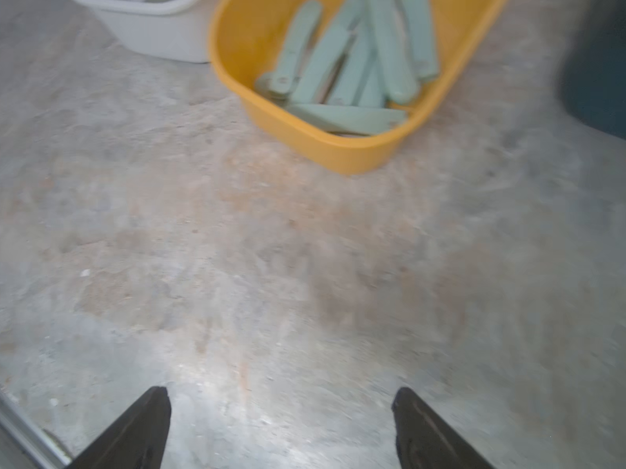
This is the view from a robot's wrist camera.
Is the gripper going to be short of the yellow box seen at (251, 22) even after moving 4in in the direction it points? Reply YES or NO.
YES.
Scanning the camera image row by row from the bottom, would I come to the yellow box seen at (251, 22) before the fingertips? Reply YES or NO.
NO.
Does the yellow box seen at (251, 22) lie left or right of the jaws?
Horizontally, the yellow box seen at (251, 22) is offset from the gripper to the left.
